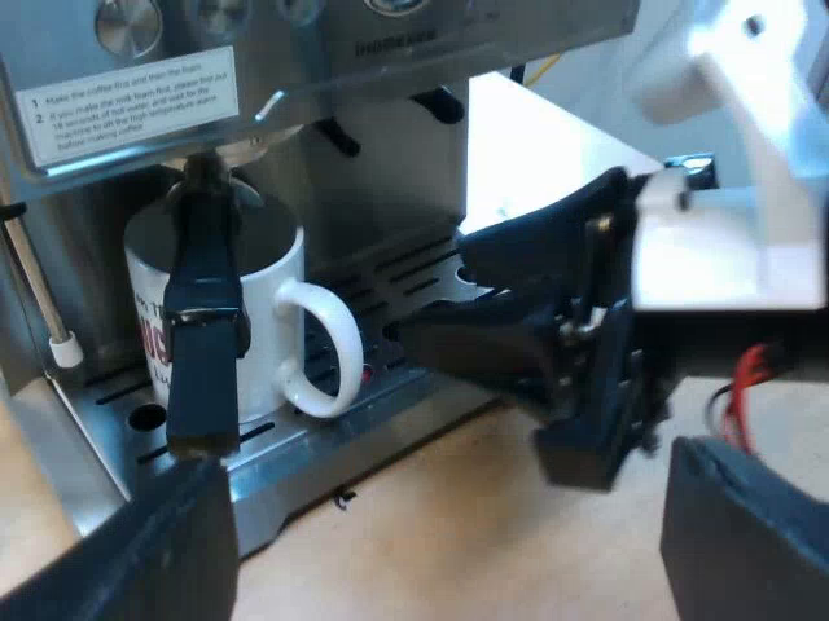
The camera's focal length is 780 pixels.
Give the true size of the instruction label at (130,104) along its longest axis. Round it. It measures roughly 7 centimeters.
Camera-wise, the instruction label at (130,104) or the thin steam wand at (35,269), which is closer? That's the instruction label.
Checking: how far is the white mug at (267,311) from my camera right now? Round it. About 36 centimeters.
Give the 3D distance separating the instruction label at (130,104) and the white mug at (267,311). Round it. It's about 13 centimeters.
